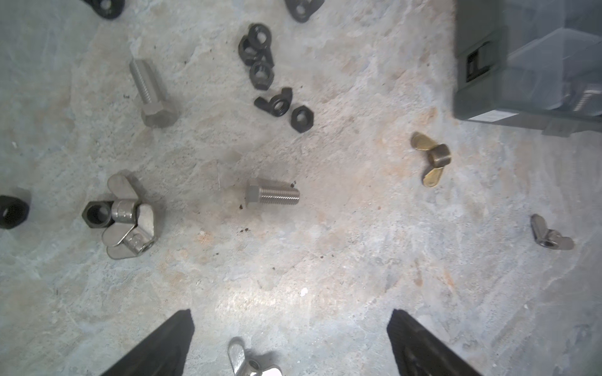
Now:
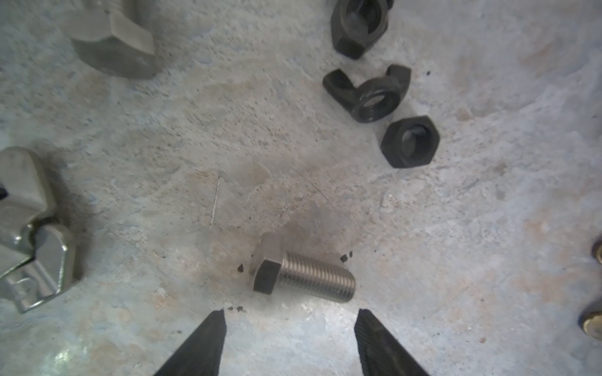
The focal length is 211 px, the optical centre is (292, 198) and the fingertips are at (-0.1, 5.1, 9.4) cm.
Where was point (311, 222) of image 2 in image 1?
[270, 172]
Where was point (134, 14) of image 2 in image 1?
[162, 98]
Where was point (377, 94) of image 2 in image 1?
[277, 101]
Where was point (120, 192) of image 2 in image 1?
[168, 185]
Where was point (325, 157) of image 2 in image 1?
[266, 138]
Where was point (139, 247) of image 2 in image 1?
[185, 211]
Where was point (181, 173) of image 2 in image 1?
[197, 166]
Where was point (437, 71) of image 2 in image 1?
[305, 85]
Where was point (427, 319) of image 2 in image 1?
[346, 205]
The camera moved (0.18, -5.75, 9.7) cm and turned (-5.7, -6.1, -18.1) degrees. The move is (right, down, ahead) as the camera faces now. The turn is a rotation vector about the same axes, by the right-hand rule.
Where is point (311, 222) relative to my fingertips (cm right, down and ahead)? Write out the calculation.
Same point in image 1: (270, 172)
Lens distortion: small
Corrected for the turn = (270, 172) rotated by (5.7, 6.1, 18.1) degrees = (305, 149)
Shift in y = 149 - 222 = -73 px
Pixels from centre = 149 - 198 = -49 px
Depth = (focal length * move down - pixels from centre * move ahead) / shift = (211 * (-5.75) - (-49) * 9.7) / (-73) = (-1213.25 - (-475.3)) / (-73) = -737.95 / (-73) = 10.1 cm
Right of the camera = (x - centre x) * depth / focal length = (311 - 292) * 10.1 / 211 = 0.9 cm
Down from the camera = (y - centre y) * depth / focal length = (222 - 198) * 10.1 / 211 = 1.1 cm
From the fingertips = (right, down, depth) - fingertips = (0.9, 1.1, 10.1) - (-0.1, 5.1, 9.4) = (1.0, -4.0, 0.7) cm
Between the fingers? no
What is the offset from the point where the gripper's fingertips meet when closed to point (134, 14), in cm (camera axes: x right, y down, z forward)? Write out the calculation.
Same point in image 1: (162, 98)
Lens distortion: small
Corrected for the turn = (162, 98) rotated by (5.7, 6.1, 18.1) degrees = (224, 44)
Shift in x = 224 - 134 = 90 px
Pixels from centre = 224 - 292 = -68 px
Depth = (focal length * move right - pixels from centre * move ahead) / shift = (211 * 0.18 - (-68) * 9.7) / 90 = (37.98 - (-659.6)) / 90 = 697.58 / 90 = 7.8 cm
Right of the camera ≈ -5.8 cm
Down from the camera ≈ -6.4 cm
From the fingertips = (right, down, depth) - fingertips = (-5.8, -6.4, 7.8) - (-0.1, 5.1, 9.4) = (-5.7, -11.5, -1.6) cm
Between the fingers? no
